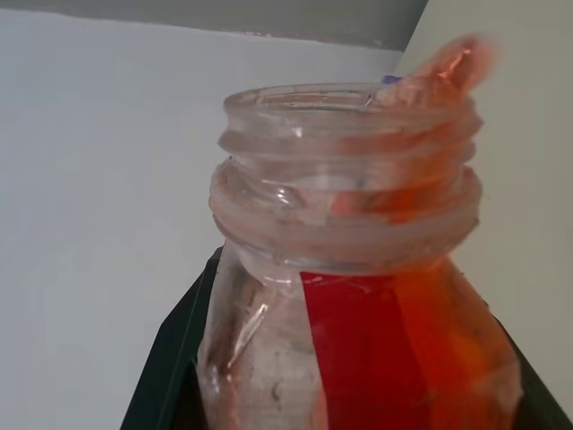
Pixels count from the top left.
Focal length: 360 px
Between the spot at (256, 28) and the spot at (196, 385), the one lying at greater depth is the spot at (256, 28).
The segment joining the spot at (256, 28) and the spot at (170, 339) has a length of 81.8 cm.
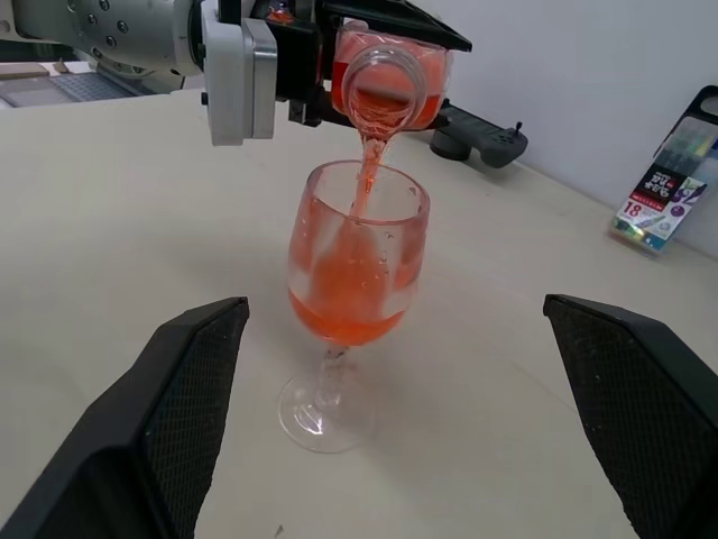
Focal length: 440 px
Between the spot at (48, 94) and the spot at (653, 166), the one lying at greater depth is the spot at (48, 94).
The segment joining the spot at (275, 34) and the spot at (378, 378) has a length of 23.3 cm.
